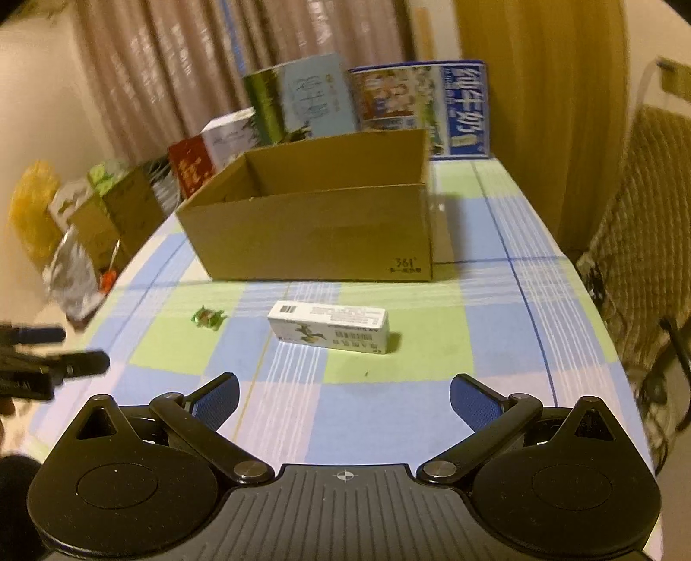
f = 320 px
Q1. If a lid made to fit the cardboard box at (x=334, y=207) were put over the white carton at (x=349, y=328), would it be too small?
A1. no

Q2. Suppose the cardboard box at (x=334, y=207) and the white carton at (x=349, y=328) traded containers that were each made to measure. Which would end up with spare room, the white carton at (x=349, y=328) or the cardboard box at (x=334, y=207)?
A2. the white carton

